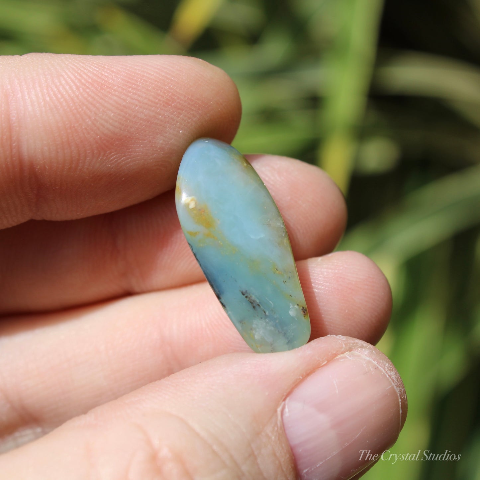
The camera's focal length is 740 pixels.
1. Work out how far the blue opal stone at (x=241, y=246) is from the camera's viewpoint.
3.6 in
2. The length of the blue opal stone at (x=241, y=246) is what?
1.1 in
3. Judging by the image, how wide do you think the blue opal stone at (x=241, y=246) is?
0.5 in
